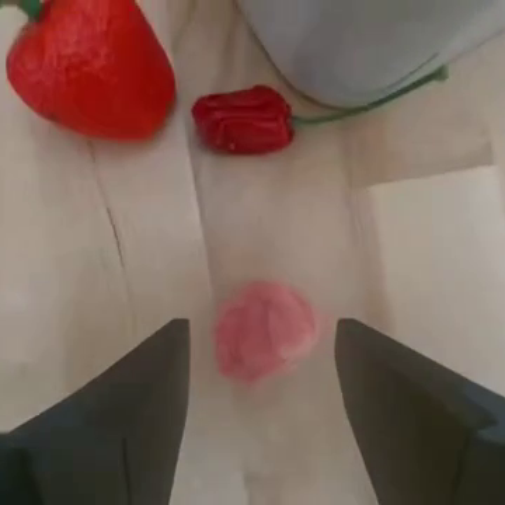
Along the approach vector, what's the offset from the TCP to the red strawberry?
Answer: Approximately 0.021 metres
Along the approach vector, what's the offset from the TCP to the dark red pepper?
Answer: Approximately 0.037 metres
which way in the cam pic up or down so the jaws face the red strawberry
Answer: Up
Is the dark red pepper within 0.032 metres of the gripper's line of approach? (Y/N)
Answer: N
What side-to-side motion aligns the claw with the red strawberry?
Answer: 0.043 metres to the left
